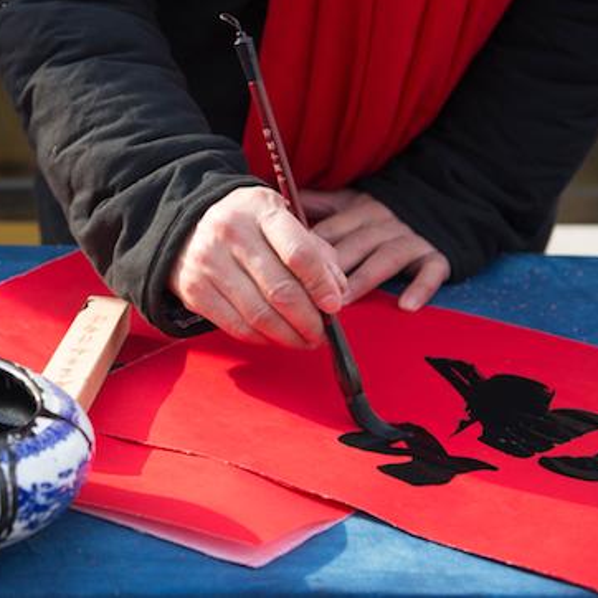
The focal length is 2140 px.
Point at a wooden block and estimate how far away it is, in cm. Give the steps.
Position in the image: (90, 347)
Edge pixels: (68, 392), (114, 298)
Size in pixels = sqrt((114 - 68)^2 + (392 - 298)^2) = 105 px
Physical size: about 6.6 cm
Distance = focal length * physical size / size in pixels = 2140 * 6.6 / 105 = 134.5 cm
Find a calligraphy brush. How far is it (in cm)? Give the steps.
Position in the image: (293, 199)
Edge pixels: (227, 14), (379, 436)
Size in pixels = sqrt((379 - 227)^2 + (436 - 14)^2) = 449 px
Physical size: about 27.6 cm
Distance = focal length * physical size / size in pixels = 2140 * 27.6 / 449 = 131.5 cm
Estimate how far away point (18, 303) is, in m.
1.48
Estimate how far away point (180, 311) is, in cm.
140.1
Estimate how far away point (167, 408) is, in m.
1.30
